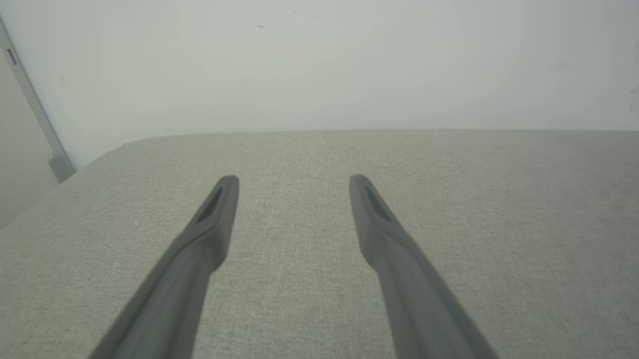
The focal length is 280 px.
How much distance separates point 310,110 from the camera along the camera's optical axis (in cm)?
66.7

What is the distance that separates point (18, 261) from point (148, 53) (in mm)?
517

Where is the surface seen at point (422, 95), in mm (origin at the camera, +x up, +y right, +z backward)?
(194, 236, -642)

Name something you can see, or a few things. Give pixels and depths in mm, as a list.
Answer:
- grey strip (24,81): 626 mm

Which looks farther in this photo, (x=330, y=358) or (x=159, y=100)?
(x=159, y=100)

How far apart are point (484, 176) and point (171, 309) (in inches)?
14.20

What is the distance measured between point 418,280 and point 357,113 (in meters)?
0.631

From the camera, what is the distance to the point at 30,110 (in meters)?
0.657

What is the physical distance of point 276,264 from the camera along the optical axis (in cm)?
24.2

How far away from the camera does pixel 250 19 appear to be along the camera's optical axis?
0.557m

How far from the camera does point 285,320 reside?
205 mm

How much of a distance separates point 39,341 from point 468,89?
2.535 ft

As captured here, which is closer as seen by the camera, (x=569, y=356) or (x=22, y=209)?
(x=569, y=356)

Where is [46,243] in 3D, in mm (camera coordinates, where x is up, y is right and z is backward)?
(-68, -286, -271)

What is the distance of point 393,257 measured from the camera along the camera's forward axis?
0.242 ft

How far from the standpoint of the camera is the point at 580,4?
53.3 cm

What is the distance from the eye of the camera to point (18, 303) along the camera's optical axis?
21.4 cm

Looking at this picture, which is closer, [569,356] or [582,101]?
[569,356]
